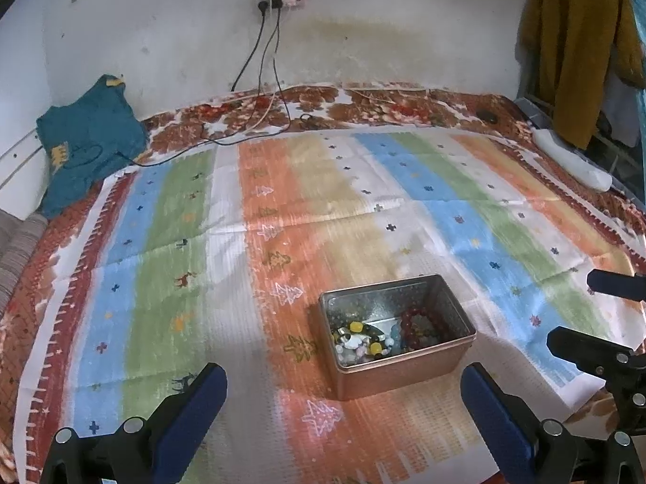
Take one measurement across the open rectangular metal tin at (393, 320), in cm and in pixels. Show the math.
True size ~ 11.2 cm
Edges: (384, 282), (409, 384)
Size in the image = sqrt((409 - 384)**2 + (384 - 282)**2) = 105 px
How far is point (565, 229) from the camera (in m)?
0.533
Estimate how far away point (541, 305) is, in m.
0.373
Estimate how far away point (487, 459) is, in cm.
21.6
